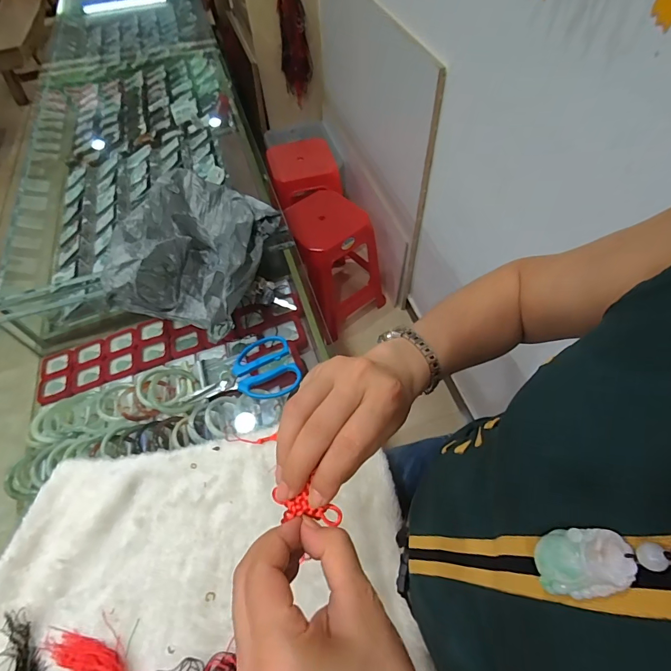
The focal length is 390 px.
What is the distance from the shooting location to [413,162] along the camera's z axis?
1.306 meters

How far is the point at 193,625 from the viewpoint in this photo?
1.414 ft

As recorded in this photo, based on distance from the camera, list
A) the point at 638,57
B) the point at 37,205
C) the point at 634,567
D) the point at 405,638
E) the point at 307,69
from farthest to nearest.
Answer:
the point at 307,69 > the point at 37,205 > the point at 638,57 > the point at 405,638 > the point at 634,567

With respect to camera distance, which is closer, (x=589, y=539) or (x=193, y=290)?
(x=589, y=539)

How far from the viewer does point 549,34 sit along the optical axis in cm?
71.8

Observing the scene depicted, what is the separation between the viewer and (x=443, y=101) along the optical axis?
1.049 meters

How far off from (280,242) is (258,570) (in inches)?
26.48

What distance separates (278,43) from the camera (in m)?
1.842

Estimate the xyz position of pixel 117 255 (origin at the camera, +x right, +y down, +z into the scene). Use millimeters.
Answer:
(-334, -123, 601)

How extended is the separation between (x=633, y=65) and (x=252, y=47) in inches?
71.83

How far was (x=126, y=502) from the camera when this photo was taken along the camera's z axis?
50.5cm

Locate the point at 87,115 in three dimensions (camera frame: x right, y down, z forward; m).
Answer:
(-0.826, -0.731, 1.304)

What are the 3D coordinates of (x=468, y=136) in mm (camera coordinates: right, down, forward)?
(340, -508, 1003)

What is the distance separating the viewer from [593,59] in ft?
2.143

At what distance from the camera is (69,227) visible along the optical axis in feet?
3.202

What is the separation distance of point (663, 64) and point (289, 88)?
1.918 meters

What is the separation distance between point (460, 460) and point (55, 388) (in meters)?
0.753

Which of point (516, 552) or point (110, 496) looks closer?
point (516, 552)

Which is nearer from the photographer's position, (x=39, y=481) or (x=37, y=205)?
(x=39, y=481)

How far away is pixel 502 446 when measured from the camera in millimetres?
295

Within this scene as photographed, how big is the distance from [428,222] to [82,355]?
1.094 m

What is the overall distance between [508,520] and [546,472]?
44mm

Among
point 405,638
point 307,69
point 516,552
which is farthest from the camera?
point 307,69
